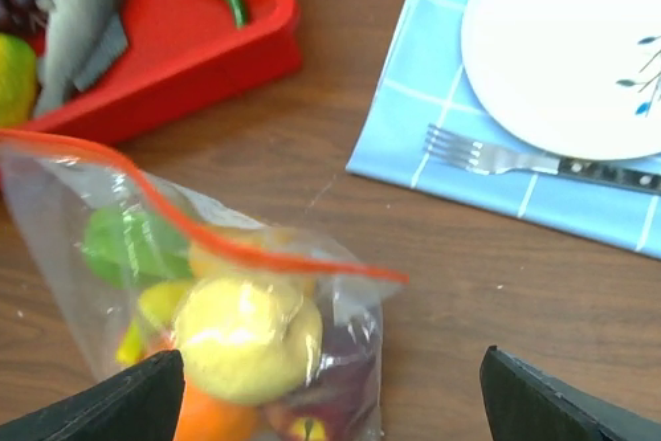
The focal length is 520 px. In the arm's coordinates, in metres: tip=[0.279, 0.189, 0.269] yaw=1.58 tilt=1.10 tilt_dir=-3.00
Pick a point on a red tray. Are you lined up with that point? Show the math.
Red tray: at (187, 61)
Going straight down, the gripper lands at: (418, 389)
Error right in the picture ≈ -0.152 m
Error up in the picture ≈ 0.237 m
Picture right, in the arm's axes = (cos(yaw), sin(yaw)) = (cos(1.58), sin(1.58)) = (-0.009, 1.000)
Picture up, in the arm's axes = (-sin(yaw), cos(yaw)) = (-1.000, -0.009)
Move = error right × picture right + error up × picture up = -0.152 × (-0.009, 1.000) + 0.237 × (-1.000, -0.009) = (-0.236, -0.154) m
New position = tip + move = (0.279, 0.189) + (-0.236, -0.154) = (0.043, 0.035) m
Length of the move = √((-0.236)² + (-0.154)²) = 0.282 m
Lined up (within 0.02 m)? 0.282 ≥ 0.02, so no
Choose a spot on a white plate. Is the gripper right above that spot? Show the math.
White plate: at (596, 68)
Going straight down, the gripper lands at: (418, 389)
Error right in the picture ≈ 0.142 m
Error up in the picture ≈ 0.232 m
Picture right, in the arm's axes = (cos(yaw), sin(yaw)) = (cos(1.58), sin(1.58)) = (-0.009, 1.000)
Picture up, in the arm's axes = (-sin(yaw), cos(yaw)) = (-1.000, -0.009)
Move = error right × picture right + error up × picture up = 0.142 × (-0.009, 1.000) + 0.232 × (-1.000, -0.009) = (-0.233, 0.140) m
New position = tip + move = (0.279, 0.189) + (-0.233, 0.140) = (0.046, 0.329) m
Length of the move = √((-0.233)² + 0.140²) = 0.272 m
Lined up (within 0.02 m)? 0.272 ≥ 0.02, so no
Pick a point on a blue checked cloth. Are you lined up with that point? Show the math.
Blue checked cloth: at (423, 88)
Going straight down, the gripper lands at: (418, 389)
Error right in the picture ≈ 0.014 m
Error up in the picture ≈ 0.237 m
Picture right, in the arm's axes = (cos(yaw), sin(yaw)) = (cos(1.58), sin(1.58)) = (-0.009, 1.000)
Picture up, in the arm's axes = (-sin(yaw), cos(yaw)) = (-1.000, -0.009)
Move = error right × picture right + error up × picture up = 0.014 × (-0.009, 1.000) + 0.237 × (-1.000, -0.009) = (-0.237, 0.012) m
New position = tip + move = (0.279, 0.189) + (-0.237, 0.012) = (0.042, 0.201) m
Length of the move = √((-0.237)² + 0.012²) = 0.237 m
Lined up (within 0.02 m)? 0.237 ≥ 0.02, so no
